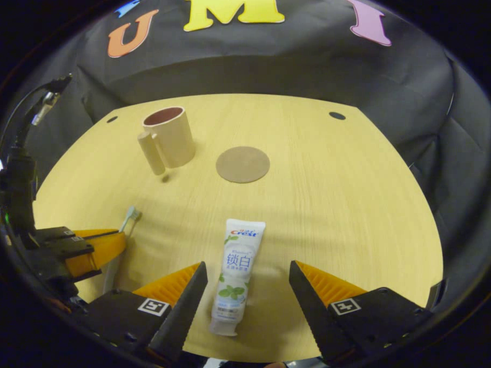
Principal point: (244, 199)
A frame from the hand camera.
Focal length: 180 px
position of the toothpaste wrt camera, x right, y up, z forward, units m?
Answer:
(-0.004, -0.044, 0.212)
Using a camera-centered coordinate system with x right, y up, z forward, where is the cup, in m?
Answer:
(-0.135, 0.108, 0.264)
